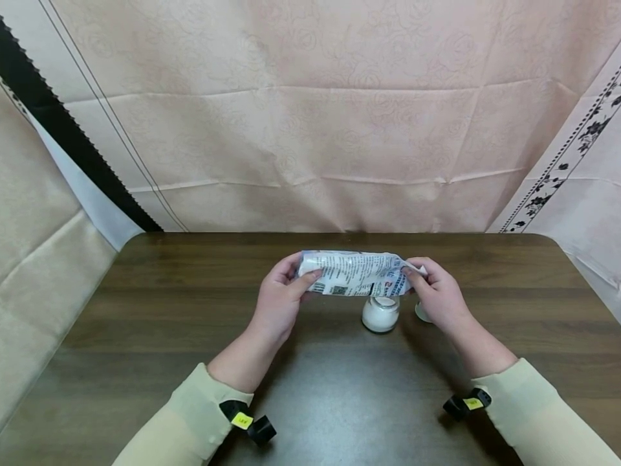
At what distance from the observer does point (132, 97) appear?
0.497 metres

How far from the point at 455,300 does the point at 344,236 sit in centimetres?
35.2

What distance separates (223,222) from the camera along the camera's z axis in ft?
2.348

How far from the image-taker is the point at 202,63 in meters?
0.444

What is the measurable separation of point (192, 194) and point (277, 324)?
0.387 meters

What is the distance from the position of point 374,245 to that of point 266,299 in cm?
36.4

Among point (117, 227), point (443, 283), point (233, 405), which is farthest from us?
point (117, 227)

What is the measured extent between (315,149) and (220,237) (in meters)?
0.340

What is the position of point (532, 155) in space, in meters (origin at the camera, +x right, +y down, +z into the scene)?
(0.458, -0.177, 0.616)

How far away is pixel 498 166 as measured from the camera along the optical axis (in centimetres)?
60.9

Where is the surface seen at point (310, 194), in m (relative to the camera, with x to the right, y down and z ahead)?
(0.001, -0.090, 0.644)

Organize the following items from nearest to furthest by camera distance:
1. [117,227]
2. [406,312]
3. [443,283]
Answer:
[443,283]
[406,312]
[117,227]

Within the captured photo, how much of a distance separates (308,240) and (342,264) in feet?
1.046

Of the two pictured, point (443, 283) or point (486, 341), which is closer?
point (486, 341)

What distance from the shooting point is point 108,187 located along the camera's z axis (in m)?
0.611

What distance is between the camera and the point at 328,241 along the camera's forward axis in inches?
28.72

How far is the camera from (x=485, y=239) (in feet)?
2.339

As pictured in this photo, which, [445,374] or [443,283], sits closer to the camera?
[443,283]

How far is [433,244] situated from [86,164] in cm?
72.5

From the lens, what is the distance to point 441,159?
56.3 centimetres

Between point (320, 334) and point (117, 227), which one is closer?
point (320, 334)

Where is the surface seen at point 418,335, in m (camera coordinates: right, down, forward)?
(0.191, 0.202, 0.538)

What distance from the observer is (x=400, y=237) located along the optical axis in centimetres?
73.3
